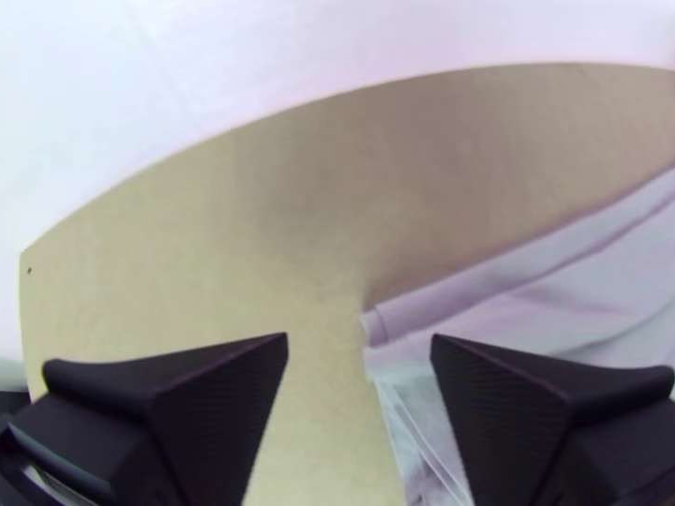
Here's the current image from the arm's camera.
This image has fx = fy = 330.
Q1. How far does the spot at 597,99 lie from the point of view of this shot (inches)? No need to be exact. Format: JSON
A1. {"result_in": 8}

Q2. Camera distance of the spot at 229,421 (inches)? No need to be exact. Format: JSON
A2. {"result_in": 3}

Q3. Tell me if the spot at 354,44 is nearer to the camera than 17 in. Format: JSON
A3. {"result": true}

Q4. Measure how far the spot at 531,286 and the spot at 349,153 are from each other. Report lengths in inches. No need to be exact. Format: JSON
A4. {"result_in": 6}

